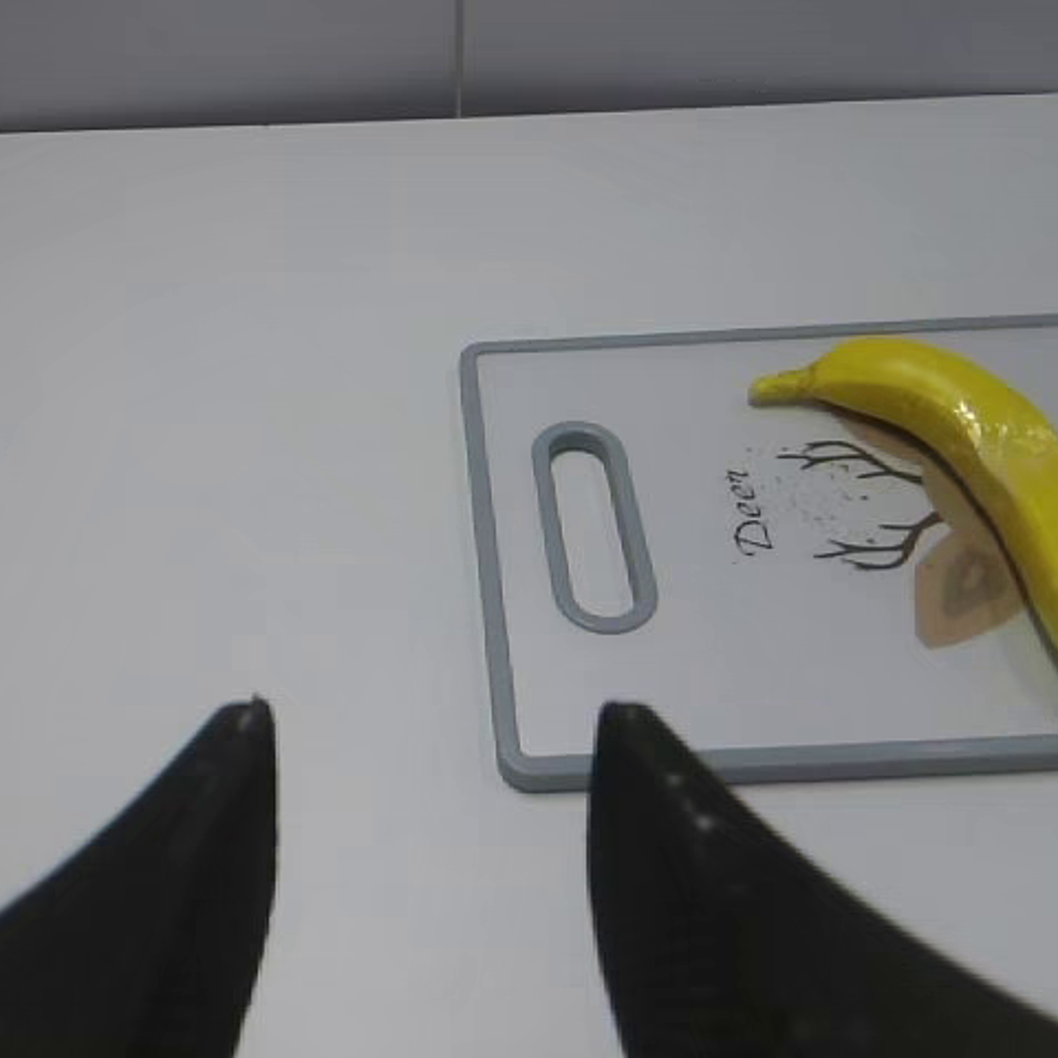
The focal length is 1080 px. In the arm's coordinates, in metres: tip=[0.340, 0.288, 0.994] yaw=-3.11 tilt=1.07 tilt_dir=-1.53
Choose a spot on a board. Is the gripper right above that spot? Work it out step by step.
Board: pixel (497, 662)
Spot straight below the gripper: below the picture
Gap right in the picture ~ 0.022 m
Gap up in the picture ~ 0.161 m
Picture right, in the arm's axes = (cos(yaw), sin(yaw)) = (cos(-3.11), sin(-3.11)) = (-1.000, -0.032)
Picture up, in the arm's axes = (-sin(yaw), cos(yaw)) = (0.032, -1.000)
Move = gap right * picture right + gap up * picture up = 0.022 * (-1.000, -0.032) + 0.161 * (0.032, -1.000) = (-0.017, -0.162) m
New position = tip + move = (0.340, 0.288) + (-0.017, -0.162) = (0.323, 0.126) m
Length of the move = sqrt((-0.017)**2 + (-0.162)**2) = 0.163 m
Lined up (within 0.02 m)? 0.163 >= 0.02, so no
